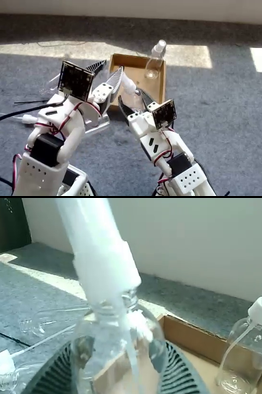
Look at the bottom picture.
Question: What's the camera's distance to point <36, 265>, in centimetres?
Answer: The camera is 56.0 centimetres from point <36, 265>.

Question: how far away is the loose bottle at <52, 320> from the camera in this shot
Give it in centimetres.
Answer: The loose bottle at <52, 320> sits about 37.1 centimetres away.

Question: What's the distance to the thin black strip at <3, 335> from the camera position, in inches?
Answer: Roughly 13.2 inches.

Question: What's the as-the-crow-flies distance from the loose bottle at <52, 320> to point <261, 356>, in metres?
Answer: ~0.308 metres

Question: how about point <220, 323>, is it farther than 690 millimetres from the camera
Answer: no

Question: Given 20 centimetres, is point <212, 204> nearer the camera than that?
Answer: no

